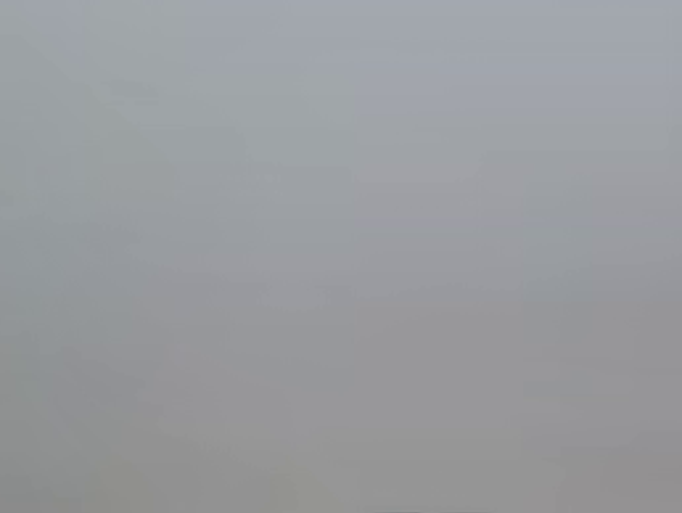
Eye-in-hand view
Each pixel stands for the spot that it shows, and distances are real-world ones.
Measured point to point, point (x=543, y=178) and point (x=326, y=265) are ninety-nine millimetres apart.
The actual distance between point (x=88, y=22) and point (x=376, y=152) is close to one hundred twenty-four millimetres.
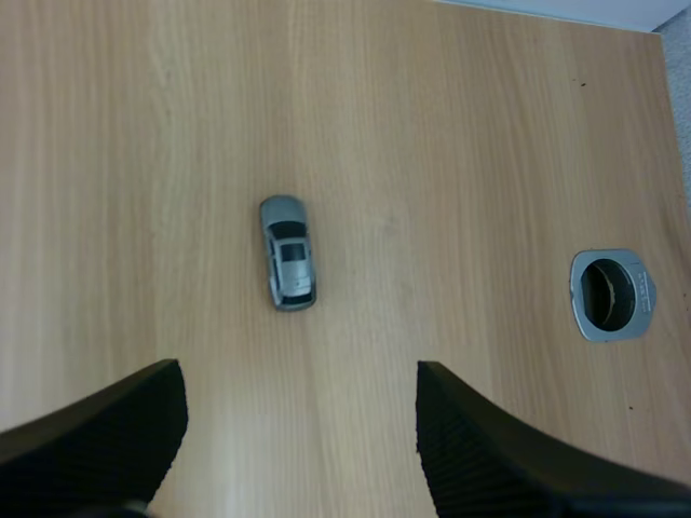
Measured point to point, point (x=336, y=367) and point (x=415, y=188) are one hundred twenty-nine millimetres apart.
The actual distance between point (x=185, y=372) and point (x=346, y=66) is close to two hundred eighteen millimetres.
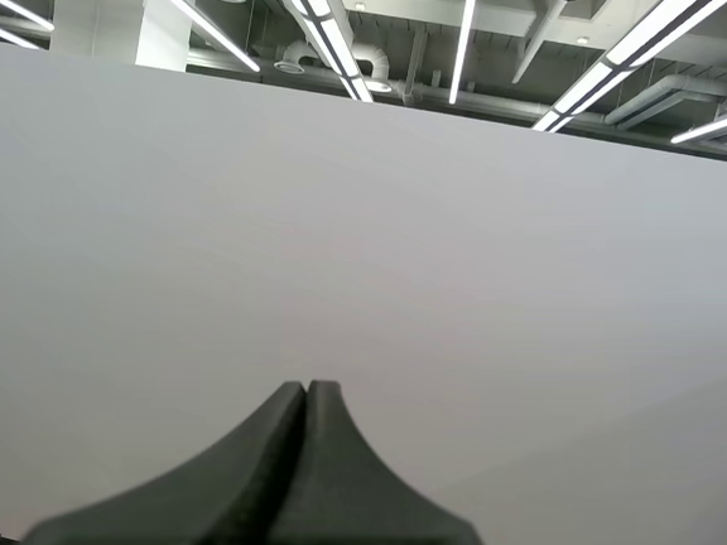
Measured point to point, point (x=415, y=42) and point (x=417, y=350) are four thousand five hundred twelve millimetres apart.
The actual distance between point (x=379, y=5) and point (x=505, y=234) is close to three thousand five hundred twenty-four millimetres.
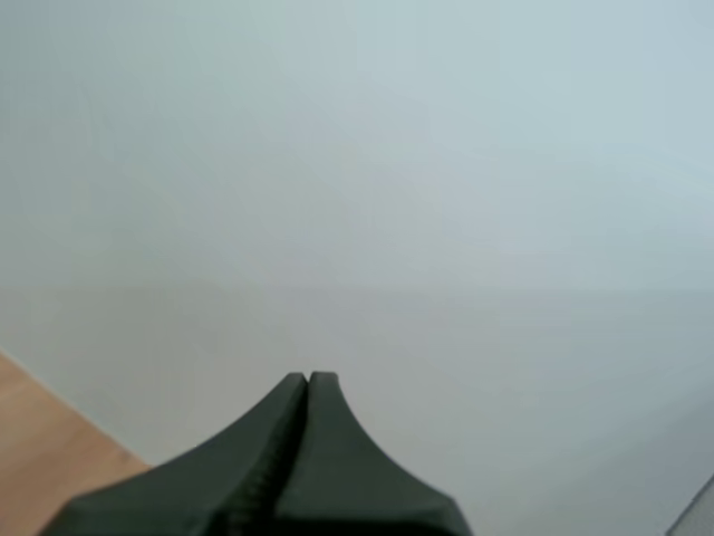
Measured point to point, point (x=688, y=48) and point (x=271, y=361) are five hundred seventy-one millimetres apart.
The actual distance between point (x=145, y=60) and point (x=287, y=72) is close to one hundred forty-seven millimetres.
